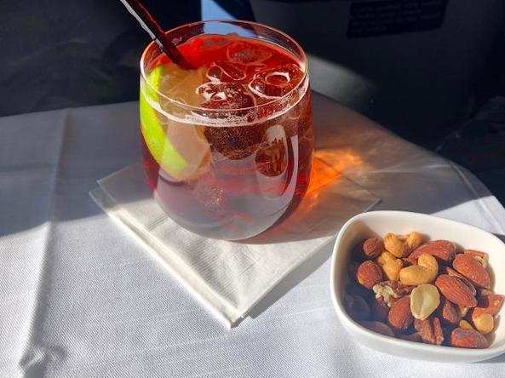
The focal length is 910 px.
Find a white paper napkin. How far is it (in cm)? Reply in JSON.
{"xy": [241, 259], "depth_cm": 47.9}
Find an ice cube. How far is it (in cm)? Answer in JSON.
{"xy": [276, 81], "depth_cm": 45.8}
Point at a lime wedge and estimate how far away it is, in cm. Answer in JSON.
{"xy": [171, 134], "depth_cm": 43.5}
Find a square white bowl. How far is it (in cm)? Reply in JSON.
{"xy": [433, 231], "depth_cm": 47.0}
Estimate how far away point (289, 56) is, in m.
0.480
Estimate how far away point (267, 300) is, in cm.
46.4
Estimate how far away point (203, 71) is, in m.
0.457
